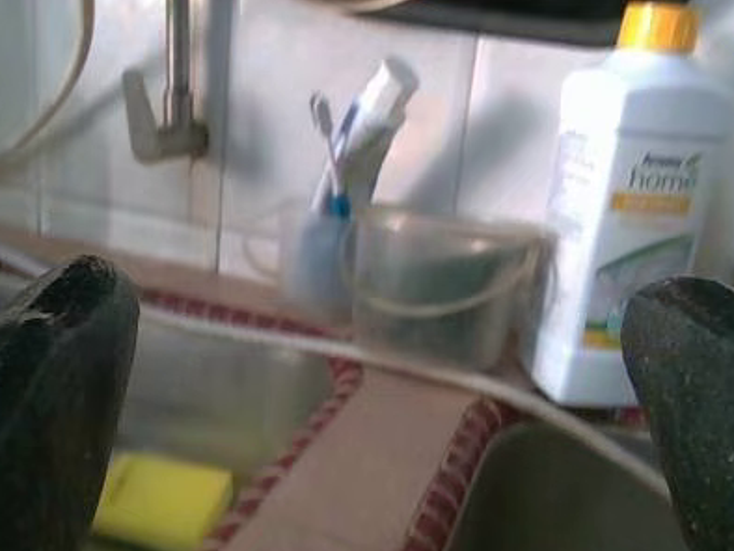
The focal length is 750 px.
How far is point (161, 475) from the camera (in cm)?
56.0
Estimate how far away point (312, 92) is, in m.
0.56
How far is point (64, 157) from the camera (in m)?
0.66
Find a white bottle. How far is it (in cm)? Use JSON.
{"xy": [634, 203], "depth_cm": 40.3}
